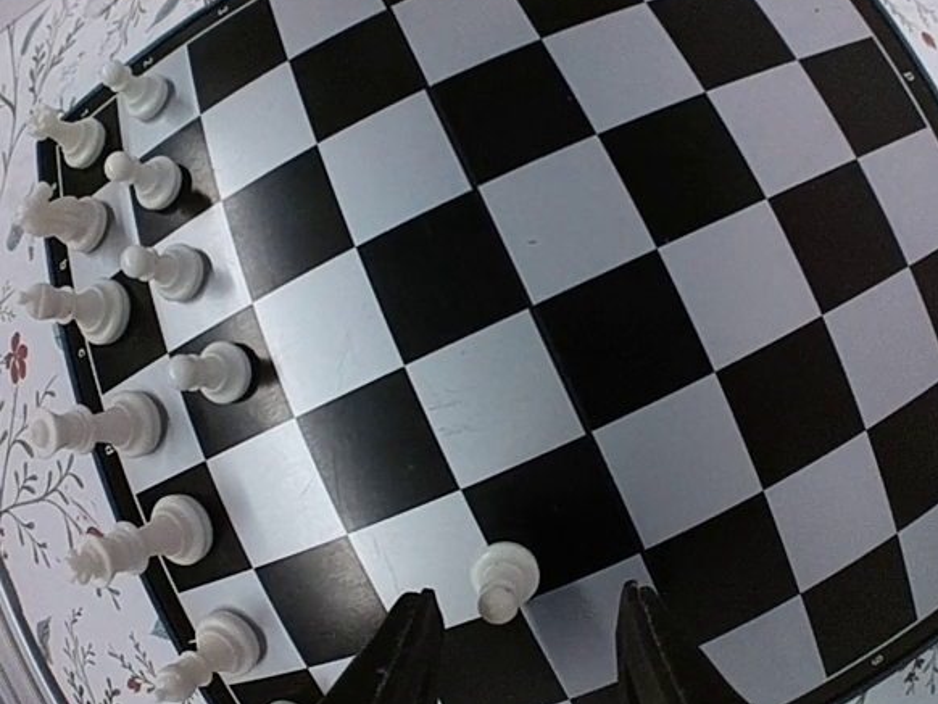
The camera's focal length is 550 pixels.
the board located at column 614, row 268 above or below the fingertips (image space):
Above.
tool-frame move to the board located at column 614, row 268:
Right: 2 cm, up: 5 cm and forward: 6 cm.
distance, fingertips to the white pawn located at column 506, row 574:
2 cm.
